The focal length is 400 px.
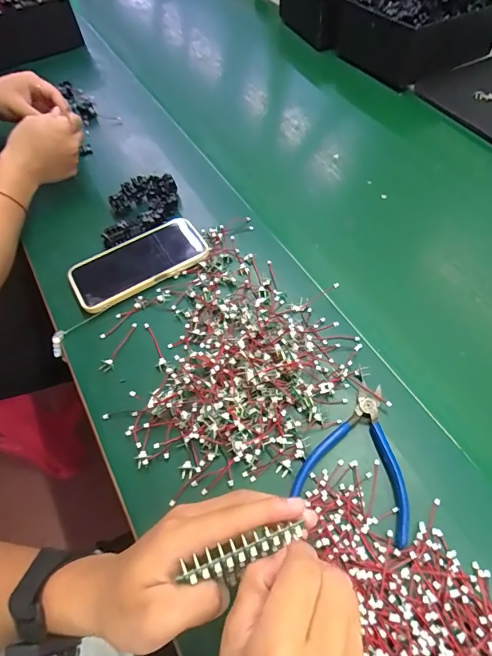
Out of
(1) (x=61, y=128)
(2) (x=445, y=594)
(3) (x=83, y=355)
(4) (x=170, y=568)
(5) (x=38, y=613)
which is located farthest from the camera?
(1) (x=61, y=128)

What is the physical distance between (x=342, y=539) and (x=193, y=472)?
145mm

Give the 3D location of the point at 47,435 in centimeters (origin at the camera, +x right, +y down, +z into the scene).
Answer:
(-51.2, 28.0, 104.2)

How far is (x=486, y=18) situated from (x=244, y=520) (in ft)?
3.13

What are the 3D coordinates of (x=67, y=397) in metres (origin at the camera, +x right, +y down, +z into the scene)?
(-0.438, 0.173, 0.994)

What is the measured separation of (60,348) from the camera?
0.48m

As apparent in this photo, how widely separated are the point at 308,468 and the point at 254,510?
136mm

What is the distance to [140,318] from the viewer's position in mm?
482

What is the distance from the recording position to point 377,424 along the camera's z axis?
38.3cm

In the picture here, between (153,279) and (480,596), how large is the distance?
1.465 ft

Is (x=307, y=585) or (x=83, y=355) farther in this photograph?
(x=83, y=355)

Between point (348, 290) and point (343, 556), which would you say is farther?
point (348, 290)

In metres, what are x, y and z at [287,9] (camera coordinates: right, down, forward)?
(0.093, -0.710, 0.925)

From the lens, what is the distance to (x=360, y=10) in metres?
0.75

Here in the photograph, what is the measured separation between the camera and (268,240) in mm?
532

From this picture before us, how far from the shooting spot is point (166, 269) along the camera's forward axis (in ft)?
1.66

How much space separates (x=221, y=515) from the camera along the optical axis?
243 mm

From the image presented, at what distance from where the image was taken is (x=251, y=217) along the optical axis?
0.56 metres

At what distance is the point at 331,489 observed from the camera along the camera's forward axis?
0.36 m

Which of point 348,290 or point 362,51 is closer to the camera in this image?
point 362,51

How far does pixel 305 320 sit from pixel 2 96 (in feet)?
1.90

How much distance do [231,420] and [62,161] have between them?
429 millimetres

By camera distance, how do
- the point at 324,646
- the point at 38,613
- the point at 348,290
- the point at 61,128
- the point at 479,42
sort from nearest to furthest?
the point at 324,646 < the point at 38,613 < the point at 61,128 < the point at 479,42 < the point at 348,290
